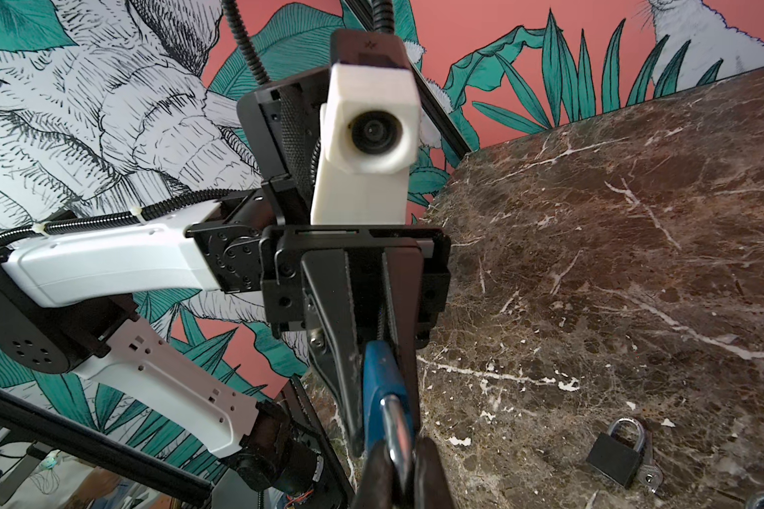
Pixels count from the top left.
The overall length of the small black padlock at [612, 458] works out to 2.1 in.
